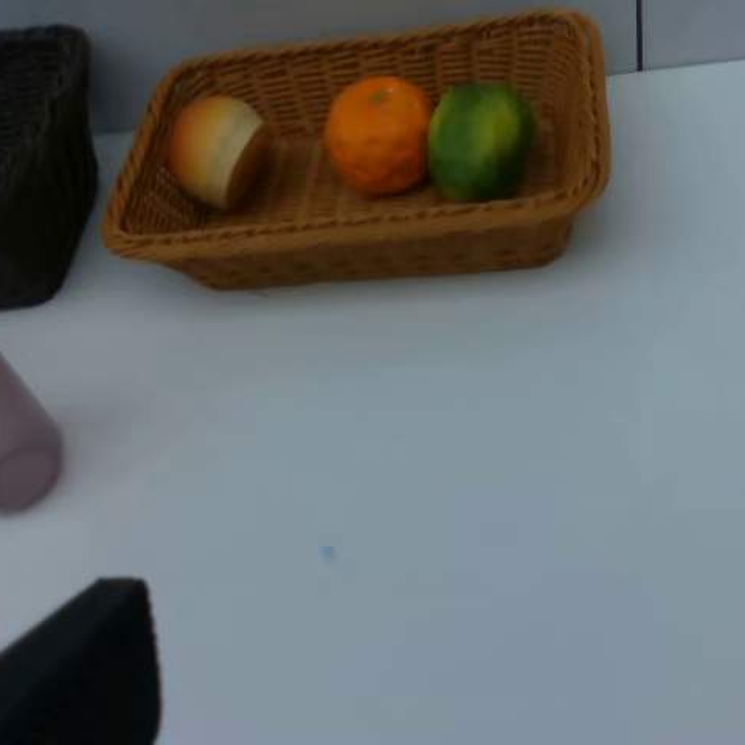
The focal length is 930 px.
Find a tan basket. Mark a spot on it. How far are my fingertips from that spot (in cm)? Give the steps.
Where the fingertips would meet: pixel (490, 620), depth ≈ 12.0 cm
Tan basket: pixel (362, 249), depth ≈ 54.7 cm
Forward = object depth - fingertip depth = 54.7 - 12.0 = 42.7 cm
Right of the fingertips ≈ -5.8 cm
Down from the fingertips ≈ -10.8 cm
Distance = sqrt(forward^2 + right^2 + down^2) = sqrt(42.7^2 + (-5.8)^2 + (-10.8)^2) = 44.4 cm
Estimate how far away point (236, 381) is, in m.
0.550
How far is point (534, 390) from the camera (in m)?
0.512
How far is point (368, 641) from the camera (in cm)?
43.4
